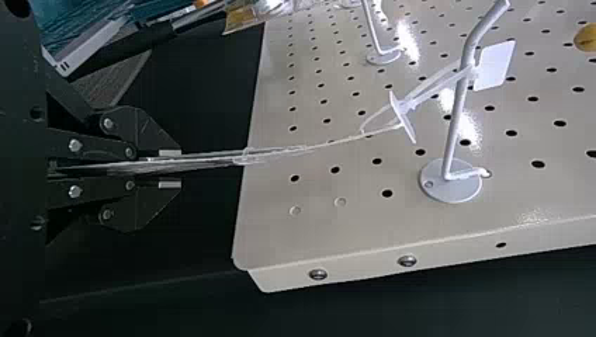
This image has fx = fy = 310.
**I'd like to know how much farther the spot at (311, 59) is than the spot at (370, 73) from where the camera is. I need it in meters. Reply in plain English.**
The spot at (311, 59) is 0.053 m farther back.

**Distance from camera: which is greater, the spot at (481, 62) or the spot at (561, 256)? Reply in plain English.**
The spot at (561, 256) is the farther one.

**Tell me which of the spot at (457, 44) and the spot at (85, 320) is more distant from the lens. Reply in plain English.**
It would be the spot at (457, 44).

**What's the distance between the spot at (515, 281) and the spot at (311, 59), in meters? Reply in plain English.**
0.281 m or so.

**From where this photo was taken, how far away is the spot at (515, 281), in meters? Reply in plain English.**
Approximately 0.167 m.

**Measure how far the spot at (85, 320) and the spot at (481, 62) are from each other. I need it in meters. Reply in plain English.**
About 0.283 m, straight-line.

